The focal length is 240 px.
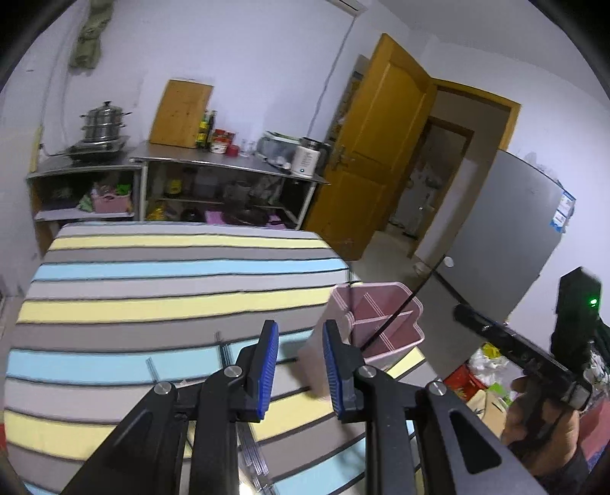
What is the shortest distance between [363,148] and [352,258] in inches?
44.33

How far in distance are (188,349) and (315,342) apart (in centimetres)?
18.0

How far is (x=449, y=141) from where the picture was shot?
8.400 ft

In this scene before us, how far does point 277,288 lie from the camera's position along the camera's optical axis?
1.541ft

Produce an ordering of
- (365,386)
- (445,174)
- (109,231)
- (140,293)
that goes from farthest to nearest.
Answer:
(445,174) → (109,231) → (140,293) → (365,386)

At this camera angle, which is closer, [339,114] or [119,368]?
[119,368]

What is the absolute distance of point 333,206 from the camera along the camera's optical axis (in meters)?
1.732

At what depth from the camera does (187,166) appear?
126.1 centimetres

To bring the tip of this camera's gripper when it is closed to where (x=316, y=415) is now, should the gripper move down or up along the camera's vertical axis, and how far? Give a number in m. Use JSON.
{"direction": "down", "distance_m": 0.169}

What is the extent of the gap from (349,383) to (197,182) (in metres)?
1.574

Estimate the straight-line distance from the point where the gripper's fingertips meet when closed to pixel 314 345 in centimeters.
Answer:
20.4

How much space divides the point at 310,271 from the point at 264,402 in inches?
19.44

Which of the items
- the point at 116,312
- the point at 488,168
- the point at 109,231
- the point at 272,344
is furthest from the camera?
the point at 488,168

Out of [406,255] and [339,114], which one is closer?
[339,114]

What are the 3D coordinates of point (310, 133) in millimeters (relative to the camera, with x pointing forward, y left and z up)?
(1629, -64, 1037)

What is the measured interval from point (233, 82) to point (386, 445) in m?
1.713

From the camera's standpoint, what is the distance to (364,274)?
7.104 ft

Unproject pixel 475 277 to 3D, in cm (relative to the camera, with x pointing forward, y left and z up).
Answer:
(92.1, -85.3, -6.0)

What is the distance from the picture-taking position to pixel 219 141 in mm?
1283

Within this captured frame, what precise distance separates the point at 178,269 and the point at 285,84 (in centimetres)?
155.8

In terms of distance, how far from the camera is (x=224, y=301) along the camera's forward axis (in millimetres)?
390

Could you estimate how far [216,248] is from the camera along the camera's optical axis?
50.7 cm

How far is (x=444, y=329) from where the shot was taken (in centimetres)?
105.6

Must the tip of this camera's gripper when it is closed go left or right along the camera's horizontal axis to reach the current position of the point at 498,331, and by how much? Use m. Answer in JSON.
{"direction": "right", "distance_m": 0.169}

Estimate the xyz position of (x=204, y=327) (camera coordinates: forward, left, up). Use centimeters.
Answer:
(32.9, 15.0, -9.6)

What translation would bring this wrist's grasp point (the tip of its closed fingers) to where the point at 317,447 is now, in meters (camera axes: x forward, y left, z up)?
(0.099, -0.019, -0.196)

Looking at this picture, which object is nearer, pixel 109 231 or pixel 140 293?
pixel 140 293
